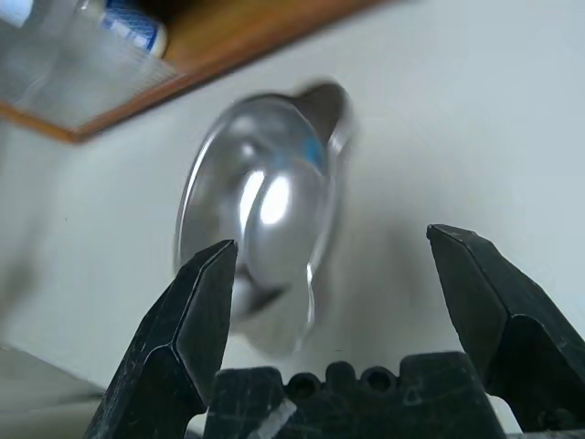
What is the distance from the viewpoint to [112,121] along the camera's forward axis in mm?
410

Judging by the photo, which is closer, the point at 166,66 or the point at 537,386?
the point at 537,386

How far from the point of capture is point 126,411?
0.058m

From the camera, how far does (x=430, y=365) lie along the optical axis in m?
0.061

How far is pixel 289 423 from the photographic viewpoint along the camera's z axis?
0.178ft

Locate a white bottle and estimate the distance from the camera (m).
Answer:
[135,28], 0.291 m

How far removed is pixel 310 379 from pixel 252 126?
7.24 inches

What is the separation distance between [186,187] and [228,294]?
153 millimetres

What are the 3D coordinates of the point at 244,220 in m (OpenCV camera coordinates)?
(-0.030, 0.003, 0.233)

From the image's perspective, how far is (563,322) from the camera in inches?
2.51

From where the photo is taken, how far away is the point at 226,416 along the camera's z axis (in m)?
0.055

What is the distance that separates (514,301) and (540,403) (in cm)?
1.8

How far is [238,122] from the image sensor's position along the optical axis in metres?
0.223

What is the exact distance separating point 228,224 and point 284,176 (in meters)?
0.048

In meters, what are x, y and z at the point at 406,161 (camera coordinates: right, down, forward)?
(0.054, -0.026, 0.166)

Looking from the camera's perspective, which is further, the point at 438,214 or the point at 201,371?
the point at 438,214

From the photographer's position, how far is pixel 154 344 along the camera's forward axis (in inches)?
2.58

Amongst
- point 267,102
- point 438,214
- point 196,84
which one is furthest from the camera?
point 196,84
